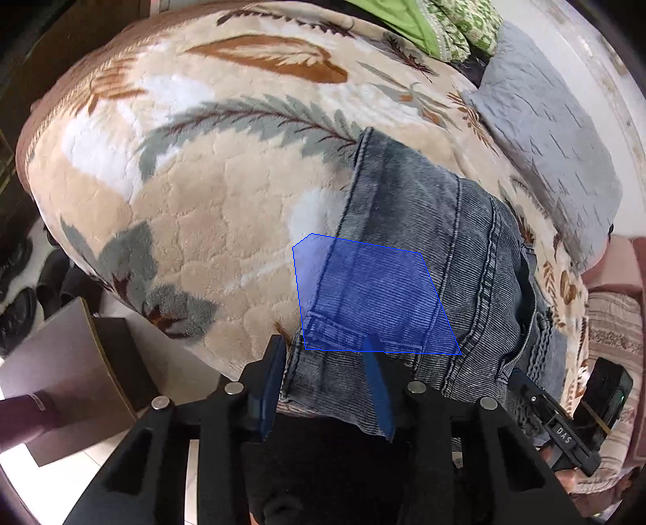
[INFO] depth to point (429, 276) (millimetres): 124
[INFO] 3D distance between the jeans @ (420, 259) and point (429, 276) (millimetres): 11
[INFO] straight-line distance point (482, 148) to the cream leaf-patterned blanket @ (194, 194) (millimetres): 423
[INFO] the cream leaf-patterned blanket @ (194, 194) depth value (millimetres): 121
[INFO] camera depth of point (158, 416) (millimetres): 59
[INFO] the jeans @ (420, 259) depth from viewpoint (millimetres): 124
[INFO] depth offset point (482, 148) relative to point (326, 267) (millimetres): 187
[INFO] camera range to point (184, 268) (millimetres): 118
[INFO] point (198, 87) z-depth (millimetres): 129
